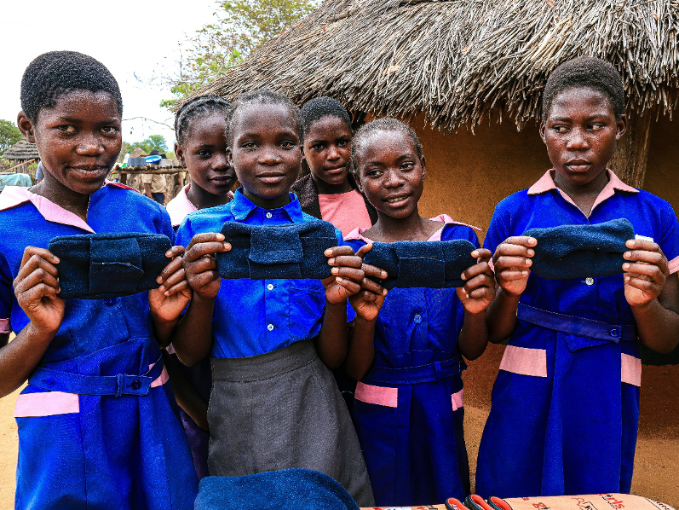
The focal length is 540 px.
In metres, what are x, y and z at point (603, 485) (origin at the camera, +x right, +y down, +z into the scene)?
(0.87, 0.76, 1.77)

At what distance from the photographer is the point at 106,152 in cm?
159

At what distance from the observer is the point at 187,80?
12.5 meters

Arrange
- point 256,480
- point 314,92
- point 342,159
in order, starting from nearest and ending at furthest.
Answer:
point 256,480 < point 342,159 < point 314,92

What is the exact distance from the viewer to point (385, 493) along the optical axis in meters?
1.93

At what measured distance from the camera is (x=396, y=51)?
3895 mm

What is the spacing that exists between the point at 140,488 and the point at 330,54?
3676mm

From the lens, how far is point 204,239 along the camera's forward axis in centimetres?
152

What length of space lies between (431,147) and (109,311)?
3599 millimetres

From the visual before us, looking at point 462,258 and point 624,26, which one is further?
point 624,26

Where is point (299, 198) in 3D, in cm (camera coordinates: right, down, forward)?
(-20, -29, 275)

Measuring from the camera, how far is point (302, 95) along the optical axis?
14.4 ft

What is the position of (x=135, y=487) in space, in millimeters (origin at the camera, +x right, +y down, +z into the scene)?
(-591, 674, 1602)

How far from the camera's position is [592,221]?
1853 mm

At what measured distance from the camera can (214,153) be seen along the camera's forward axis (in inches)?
99.7

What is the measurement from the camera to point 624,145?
131 inches

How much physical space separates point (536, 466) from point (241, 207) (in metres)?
1.34

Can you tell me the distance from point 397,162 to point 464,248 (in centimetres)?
57

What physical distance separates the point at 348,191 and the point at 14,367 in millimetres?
1704

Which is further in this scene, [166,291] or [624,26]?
[624,26]

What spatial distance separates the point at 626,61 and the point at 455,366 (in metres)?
2.05

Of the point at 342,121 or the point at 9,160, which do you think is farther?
the point at 9,160

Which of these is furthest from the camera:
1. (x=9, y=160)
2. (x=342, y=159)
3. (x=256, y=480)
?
(x=9, y=160)
